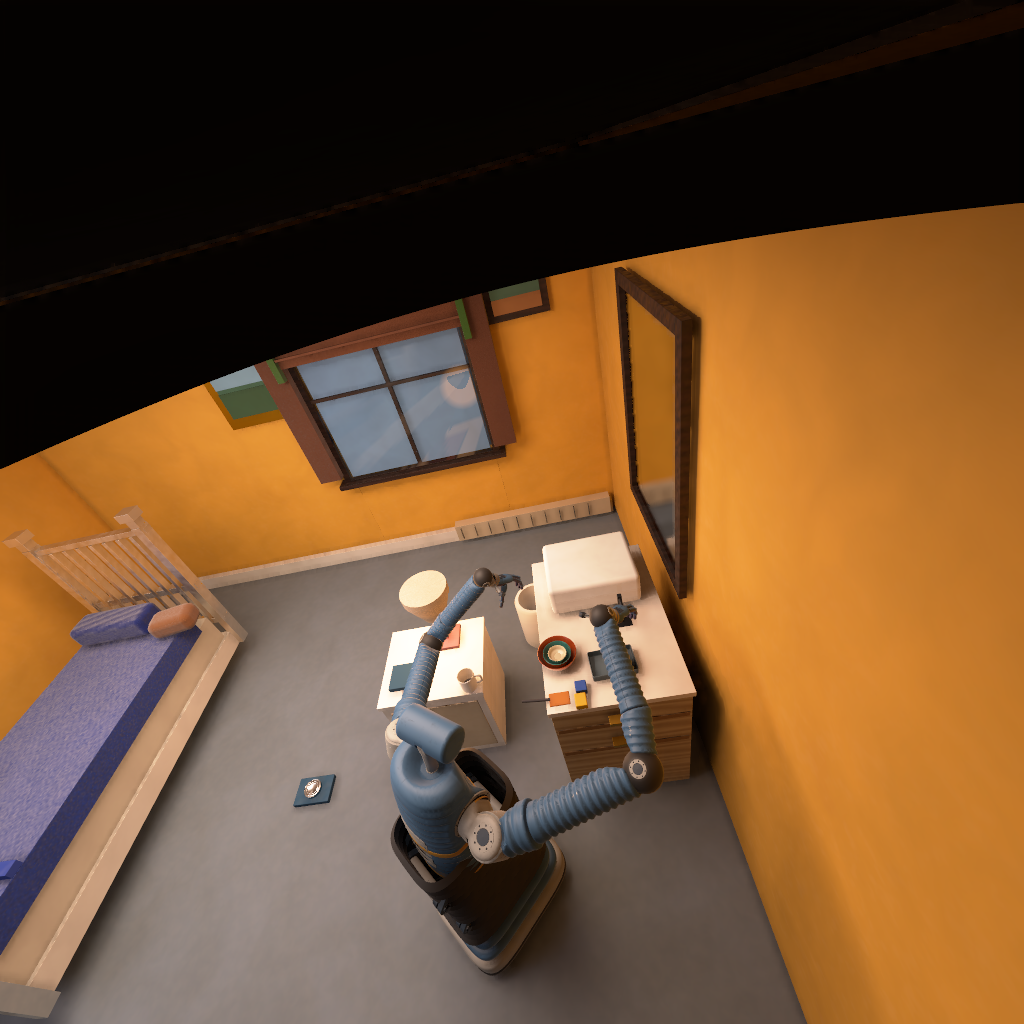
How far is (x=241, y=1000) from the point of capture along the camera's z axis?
2.064m

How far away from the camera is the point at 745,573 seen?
1.408 meters

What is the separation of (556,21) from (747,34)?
0.934ft

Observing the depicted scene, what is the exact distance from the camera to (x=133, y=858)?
2665mm

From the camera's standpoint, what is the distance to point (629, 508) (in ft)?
11.225

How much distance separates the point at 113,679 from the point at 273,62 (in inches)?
152.66

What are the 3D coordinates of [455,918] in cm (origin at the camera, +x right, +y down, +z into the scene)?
(-21.2, 152.6, 170.5)

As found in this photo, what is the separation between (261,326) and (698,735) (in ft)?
9.797

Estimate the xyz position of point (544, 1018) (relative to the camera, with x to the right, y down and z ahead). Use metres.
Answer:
(0.130, 2.030, 1.821)

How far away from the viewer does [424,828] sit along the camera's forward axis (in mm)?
1418

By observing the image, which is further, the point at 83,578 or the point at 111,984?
the point at 83,578

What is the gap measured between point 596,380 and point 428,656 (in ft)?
7.982

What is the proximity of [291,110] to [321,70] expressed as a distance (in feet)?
0.180

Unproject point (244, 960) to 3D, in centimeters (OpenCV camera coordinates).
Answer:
(-128.1, 214.8, 217.6)

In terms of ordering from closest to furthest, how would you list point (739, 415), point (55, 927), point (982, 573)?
point (982, 573) < point (739, 415) < point (55, 927)

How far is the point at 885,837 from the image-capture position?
0.939 m

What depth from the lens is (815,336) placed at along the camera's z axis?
844 mm

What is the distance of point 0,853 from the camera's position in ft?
6.988

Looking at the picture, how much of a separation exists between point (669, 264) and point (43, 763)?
3920 millimetres

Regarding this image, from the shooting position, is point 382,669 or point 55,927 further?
point 382,669

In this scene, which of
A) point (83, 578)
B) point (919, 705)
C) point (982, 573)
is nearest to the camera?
point (982, 573)

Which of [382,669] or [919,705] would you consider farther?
[382,669]

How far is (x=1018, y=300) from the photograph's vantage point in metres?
0.491
